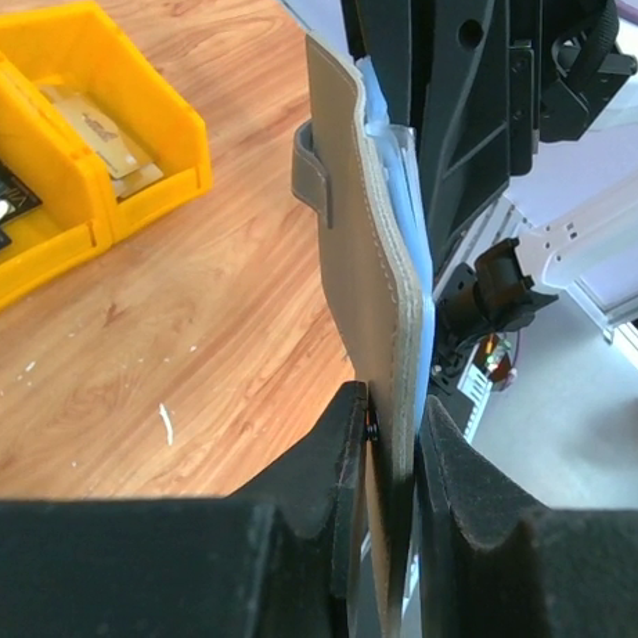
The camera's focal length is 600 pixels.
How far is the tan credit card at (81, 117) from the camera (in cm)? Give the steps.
True size ≈ 10.1 cm
Edges: (51, 87), (135, 171)
Apparent size = √((135 − 51)² + (171 − 87)²) = 119 px
Distance from the camera = focal length × true size / apparent size = 600 × 10.1 / 119 = 50.9 cm
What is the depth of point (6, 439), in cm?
40.4
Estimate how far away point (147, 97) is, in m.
0.530
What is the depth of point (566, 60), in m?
0.308
